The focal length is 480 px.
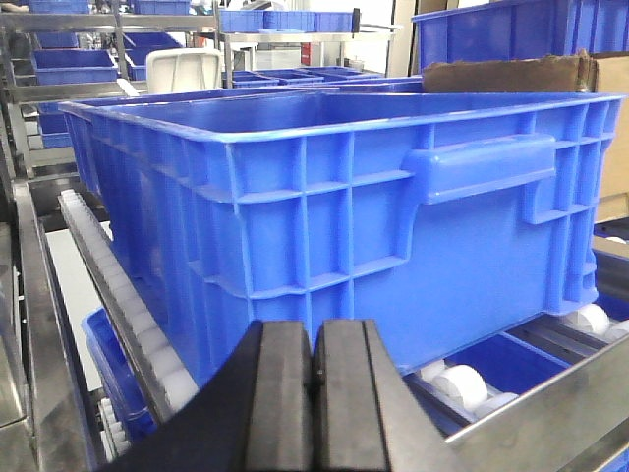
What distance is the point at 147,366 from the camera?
13.65 inches

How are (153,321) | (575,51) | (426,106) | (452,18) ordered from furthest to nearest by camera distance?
(452,18) > (575,51) > (426,106) > (153,321)

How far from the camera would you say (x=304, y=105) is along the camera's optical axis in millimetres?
696

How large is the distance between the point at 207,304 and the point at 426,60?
1170 millimetres

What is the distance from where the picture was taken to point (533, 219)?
323mm

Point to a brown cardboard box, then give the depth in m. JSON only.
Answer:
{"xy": [511, 74], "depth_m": 0.613}

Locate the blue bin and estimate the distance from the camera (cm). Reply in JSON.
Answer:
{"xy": [324, 217], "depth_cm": 24.2}

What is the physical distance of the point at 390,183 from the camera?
25.8cm

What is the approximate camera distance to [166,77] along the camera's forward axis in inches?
89.81

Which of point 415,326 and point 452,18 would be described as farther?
point 452,18

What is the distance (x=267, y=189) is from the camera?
0.744 feet

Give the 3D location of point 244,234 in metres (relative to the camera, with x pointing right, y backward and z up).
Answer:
(-0.026, -0.226, -0.009)

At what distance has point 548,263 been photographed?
1.157 ft

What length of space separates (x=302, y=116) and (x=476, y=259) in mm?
437

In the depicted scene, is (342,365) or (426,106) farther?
(426,106)

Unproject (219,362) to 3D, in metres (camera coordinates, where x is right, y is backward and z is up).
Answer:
(-0.047, -0.279, -0.085)

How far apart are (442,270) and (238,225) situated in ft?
0.459

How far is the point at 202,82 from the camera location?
237.6 centimetres

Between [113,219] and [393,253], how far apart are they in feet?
1.208
